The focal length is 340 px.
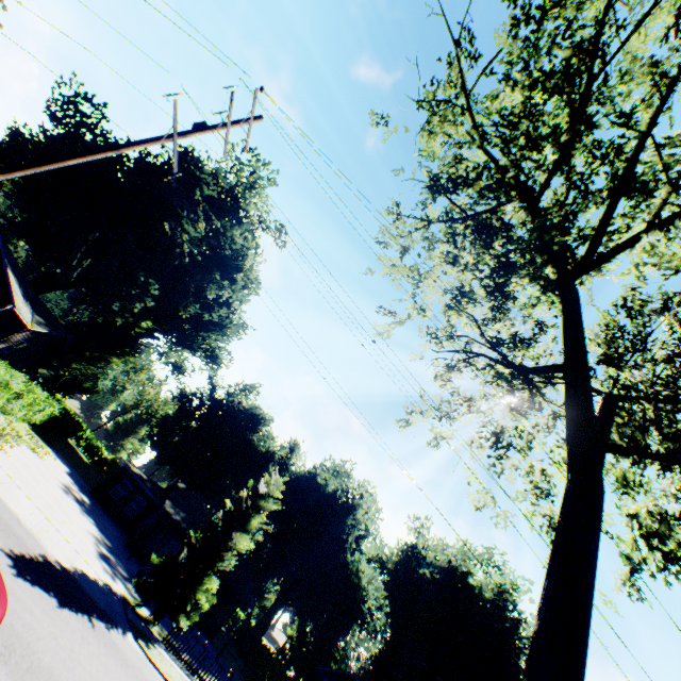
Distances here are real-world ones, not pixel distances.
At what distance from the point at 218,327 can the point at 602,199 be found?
150 feet

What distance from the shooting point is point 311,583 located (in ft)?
129

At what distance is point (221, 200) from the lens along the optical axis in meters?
34.8

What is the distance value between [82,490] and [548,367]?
113 ft

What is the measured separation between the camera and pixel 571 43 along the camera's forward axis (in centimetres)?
882

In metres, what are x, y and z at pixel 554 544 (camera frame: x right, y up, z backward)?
(3.15, -2.99, -5.00)

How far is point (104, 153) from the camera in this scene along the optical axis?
7895 mm

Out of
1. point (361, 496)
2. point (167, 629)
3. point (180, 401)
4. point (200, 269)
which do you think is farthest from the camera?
point (180, 401)

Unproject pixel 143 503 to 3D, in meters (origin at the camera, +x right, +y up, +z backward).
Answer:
(-22.81, -18.87, -39.34)

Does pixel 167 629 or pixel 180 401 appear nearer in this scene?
pixel 167 629

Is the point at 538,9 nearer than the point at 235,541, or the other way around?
the point at 538,9

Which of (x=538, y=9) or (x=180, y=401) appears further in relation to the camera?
(x=180, y=401)

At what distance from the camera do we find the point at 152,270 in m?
35.4

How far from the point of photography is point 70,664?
8695 mm

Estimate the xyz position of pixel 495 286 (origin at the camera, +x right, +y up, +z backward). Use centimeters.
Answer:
(533, 185, -1172)

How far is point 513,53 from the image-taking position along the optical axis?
9.28 meters

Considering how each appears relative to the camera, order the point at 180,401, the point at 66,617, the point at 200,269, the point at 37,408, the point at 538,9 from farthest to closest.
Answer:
the point at 180,401
the point at 200,269
the point at 37,408
the point at 66,617
the point at 538,9

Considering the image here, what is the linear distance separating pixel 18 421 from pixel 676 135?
38.2 m

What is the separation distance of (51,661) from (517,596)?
80.0 m

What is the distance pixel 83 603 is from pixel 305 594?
3243cm

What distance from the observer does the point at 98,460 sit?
165 ft

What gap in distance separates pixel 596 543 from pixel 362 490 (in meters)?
40.6

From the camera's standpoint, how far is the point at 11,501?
13.0 meters
